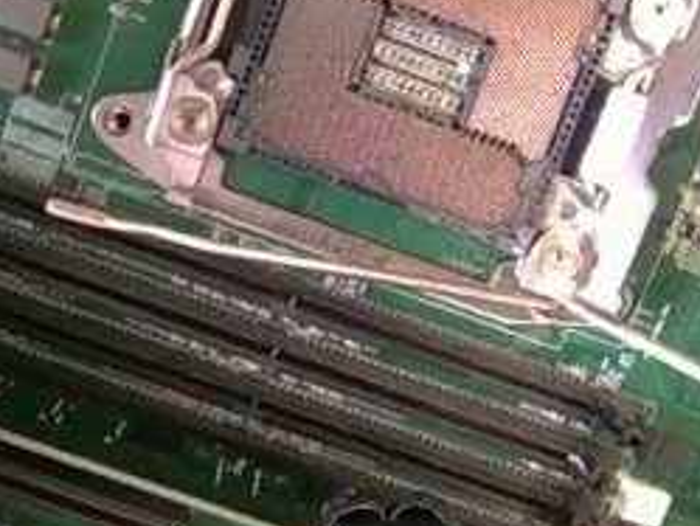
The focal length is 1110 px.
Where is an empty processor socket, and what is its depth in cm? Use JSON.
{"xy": [420, 68], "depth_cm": 19.6}
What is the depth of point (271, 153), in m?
0.20
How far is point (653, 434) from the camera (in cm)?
18.9
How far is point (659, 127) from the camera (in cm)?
18.7
